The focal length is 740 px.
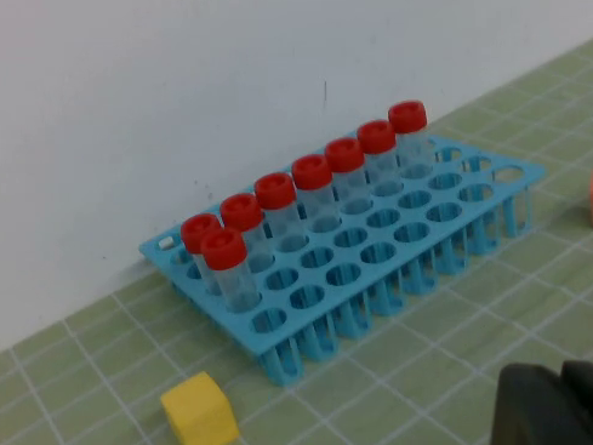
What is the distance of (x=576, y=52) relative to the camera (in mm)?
914

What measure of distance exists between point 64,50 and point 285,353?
0.296 metres

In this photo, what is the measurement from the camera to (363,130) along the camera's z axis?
603 mm

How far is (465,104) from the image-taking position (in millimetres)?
848

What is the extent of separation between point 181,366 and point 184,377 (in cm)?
1.5

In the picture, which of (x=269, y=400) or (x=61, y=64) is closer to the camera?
(x=269, y=400)

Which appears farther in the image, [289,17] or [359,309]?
[289,17]

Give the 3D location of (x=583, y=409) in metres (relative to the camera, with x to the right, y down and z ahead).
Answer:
(0.037, 0.024, 0.098)

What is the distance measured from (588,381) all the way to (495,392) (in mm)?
395

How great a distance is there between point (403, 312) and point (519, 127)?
0.314m

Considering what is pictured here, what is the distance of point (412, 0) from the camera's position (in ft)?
2.438

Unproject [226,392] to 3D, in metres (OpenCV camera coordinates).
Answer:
(-0.052, 0.126, 0.542)

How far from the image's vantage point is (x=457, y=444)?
45.1 centimetres

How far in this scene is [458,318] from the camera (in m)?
0.552

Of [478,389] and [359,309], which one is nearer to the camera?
[478,389]

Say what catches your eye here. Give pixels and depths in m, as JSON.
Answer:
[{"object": "blue test tube rack", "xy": [389, 264], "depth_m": 0.544}]

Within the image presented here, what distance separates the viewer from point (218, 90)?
66.6 centimetres

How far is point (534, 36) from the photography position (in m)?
0.850
